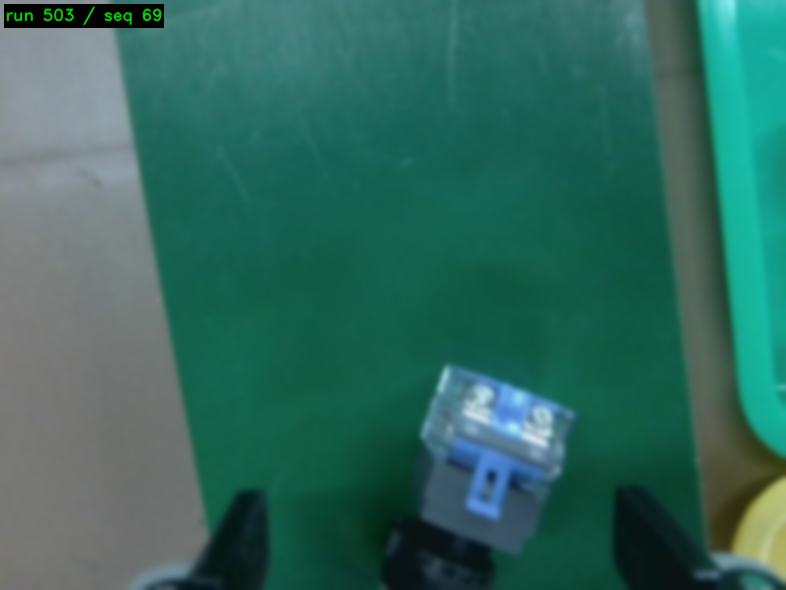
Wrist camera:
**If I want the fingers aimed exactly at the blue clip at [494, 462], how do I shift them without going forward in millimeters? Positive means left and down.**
-13, -18

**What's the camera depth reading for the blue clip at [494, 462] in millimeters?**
143

